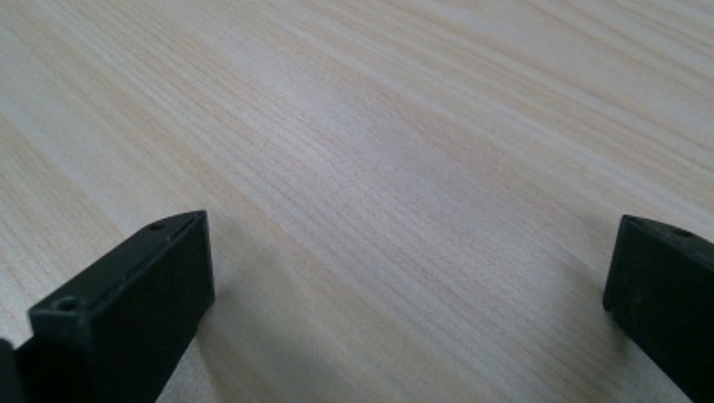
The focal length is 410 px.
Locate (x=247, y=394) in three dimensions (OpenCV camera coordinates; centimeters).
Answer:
(-2.3, 4.1, 8.8)

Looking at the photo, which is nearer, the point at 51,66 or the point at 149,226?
the point at 149,226

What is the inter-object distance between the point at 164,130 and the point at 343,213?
0.194 ft

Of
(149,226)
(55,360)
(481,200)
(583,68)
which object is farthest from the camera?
(583,68)

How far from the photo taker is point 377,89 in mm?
125

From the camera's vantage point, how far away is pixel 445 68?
128mm

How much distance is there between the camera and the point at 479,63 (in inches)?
5.09

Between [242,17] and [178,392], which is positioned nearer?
[178,392]

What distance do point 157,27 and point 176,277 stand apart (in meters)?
0.109

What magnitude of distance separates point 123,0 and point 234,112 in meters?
0.070

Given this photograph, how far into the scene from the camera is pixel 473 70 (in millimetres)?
128

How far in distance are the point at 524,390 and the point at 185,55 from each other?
135 millimetres

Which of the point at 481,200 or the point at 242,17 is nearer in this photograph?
the point at 481,200

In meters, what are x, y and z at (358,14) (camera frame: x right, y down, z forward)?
(0.001, -0.065, 0.140)

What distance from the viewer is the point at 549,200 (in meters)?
0.107

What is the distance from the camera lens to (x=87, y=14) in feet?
0.471

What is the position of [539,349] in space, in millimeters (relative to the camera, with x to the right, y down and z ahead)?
(41, 33, 90)

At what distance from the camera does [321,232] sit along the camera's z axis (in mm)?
104

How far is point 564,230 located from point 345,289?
0.057m

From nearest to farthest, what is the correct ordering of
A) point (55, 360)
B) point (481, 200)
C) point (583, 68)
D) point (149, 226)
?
point (55, 360), point (149, 226), point (481, 200), point (583, 68)

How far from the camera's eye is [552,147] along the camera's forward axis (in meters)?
0.114

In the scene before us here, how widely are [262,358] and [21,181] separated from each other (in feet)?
0.278

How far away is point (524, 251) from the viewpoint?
101 millimetres
